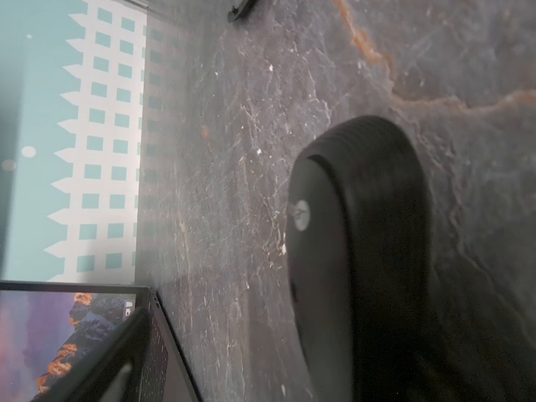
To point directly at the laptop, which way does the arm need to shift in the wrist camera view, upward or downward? down
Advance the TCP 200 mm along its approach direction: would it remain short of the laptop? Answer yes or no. no
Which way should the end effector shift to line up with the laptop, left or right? left
